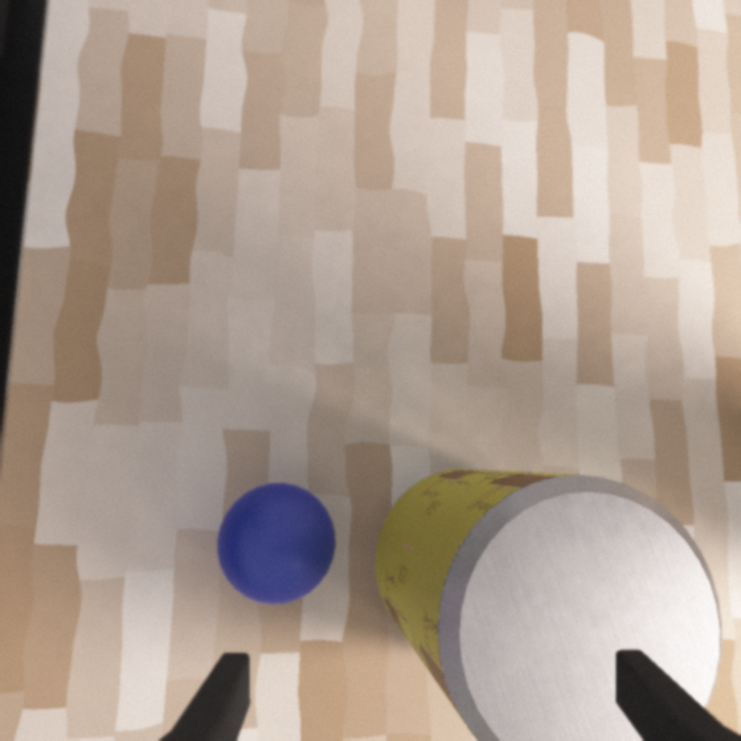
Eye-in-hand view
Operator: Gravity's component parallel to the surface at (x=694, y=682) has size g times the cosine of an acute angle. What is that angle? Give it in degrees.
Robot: 90°.
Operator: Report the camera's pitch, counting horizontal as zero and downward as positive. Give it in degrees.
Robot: 79°.
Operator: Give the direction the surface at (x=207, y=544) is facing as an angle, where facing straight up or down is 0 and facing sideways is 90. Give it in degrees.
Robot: 0°.
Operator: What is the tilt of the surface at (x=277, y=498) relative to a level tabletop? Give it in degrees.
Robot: 53°.
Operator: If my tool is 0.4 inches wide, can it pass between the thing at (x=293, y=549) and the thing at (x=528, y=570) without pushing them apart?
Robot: Yes.
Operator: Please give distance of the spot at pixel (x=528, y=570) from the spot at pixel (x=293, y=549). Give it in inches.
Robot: 3.4 inches.
